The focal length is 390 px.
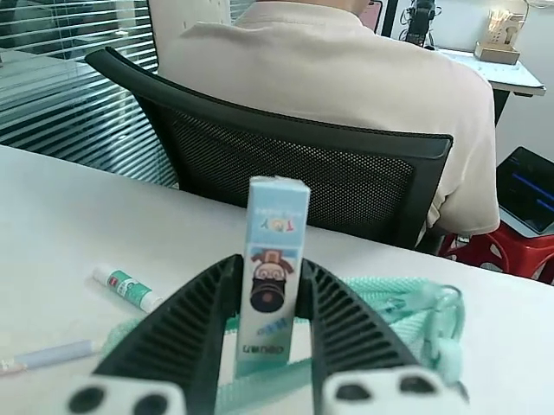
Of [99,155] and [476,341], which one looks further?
[99,155]

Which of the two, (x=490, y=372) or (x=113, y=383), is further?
(x=490, y=372)

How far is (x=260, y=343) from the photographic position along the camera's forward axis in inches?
5.09

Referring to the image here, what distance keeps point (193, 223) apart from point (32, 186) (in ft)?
0.747

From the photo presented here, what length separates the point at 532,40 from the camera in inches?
70.86

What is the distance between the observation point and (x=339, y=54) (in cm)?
41.5

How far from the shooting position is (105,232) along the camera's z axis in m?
0.461

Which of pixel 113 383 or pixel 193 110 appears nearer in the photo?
pixel 113 383

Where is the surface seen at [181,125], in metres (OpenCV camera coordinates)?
(-0.114, -0.095, 0.493)

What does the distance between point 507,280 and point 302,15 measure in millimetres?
382

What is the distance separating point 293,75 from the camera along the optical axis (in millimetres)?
423

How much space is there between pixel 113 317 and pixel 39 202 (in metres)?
0.224

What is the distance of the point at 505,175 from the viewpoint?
1148 millimetres

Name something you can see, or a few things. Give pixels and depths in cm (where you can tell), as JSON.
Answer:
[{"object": "small light-blue eraser box", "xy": [273, 268], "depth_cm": 12.6}, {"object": "green-and-white glue stick", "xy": [125, 287], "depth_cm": 37.5}, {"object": "teal mesh pouch", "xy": [385, 302]}, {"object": "black mesh chair", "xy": [286, 164]}, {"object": "pale pen", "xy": [47, 354], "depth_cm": 31.7}]

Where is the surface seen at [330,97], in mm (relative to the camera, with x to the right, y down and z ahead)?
(62, -110, 417)

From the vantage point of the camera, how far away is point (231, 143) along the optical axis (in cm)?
45.6

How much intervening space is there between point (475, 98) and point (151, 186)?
416 millimetres

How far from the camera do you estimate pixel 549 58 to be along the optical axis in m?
1.810
